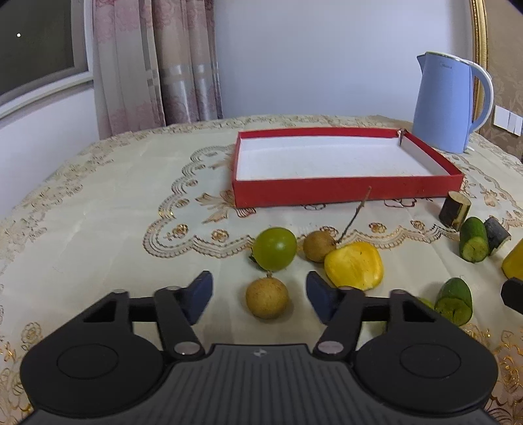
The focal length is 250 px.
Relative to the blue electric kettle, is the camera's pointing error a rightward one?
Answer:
No
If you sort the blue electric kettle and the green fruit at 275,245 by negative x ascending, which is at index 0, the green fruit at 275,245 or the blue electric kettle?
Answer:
The blue electric kettle
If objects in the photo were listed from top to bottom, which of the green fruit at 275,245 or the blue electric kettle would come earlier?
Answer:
The blue electric kettle
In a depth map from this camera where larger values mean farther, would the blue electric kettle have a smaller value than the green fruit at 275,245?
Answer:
No
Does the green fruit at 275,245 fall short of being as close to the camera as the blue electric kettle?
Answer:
No
